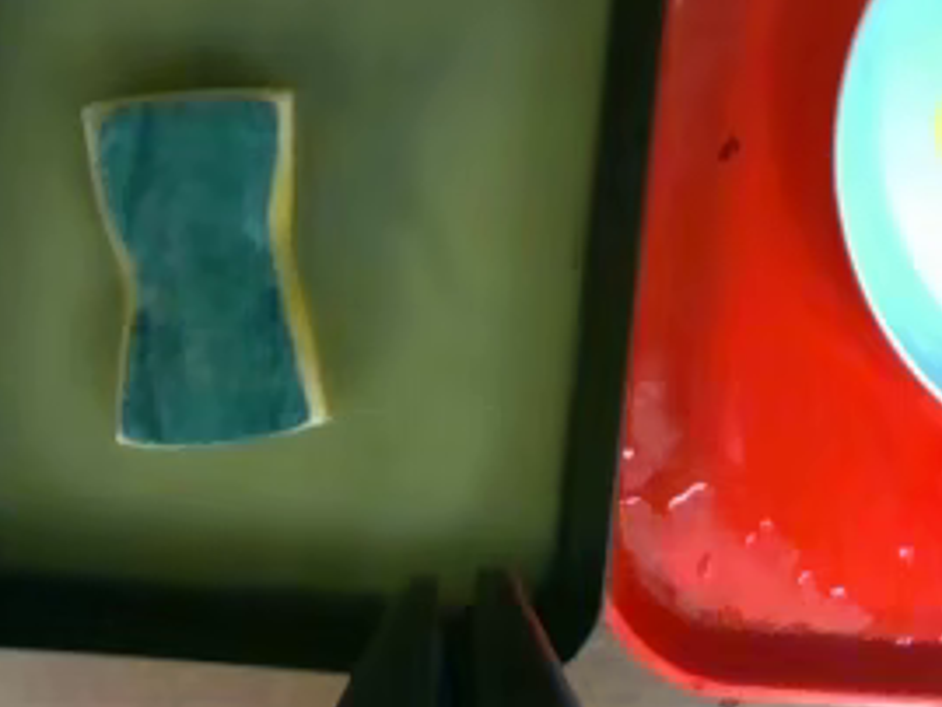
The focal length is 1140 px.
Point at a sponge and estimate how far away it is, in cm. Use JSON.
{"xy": [190, 152], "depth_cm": 29.3}
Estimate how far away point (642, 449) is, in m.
0.328
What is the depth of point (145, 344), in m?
0.294
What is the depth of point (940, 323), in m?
0.332
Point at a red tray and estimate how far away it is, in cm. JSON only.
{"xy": [866, 561], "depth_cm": 33.5}
